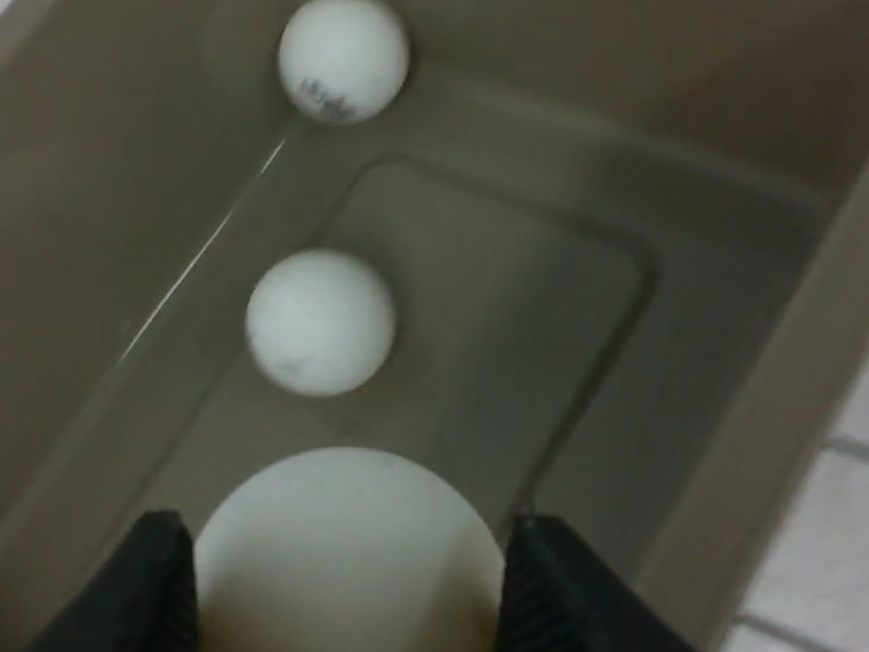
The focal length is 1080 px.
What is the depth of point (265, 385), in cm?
31.9
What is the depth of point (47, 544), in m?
0.319
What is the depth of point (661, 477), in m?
0.267
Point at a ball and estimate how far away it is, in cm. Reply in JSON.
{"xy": [342, 56], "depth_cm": 32.7}
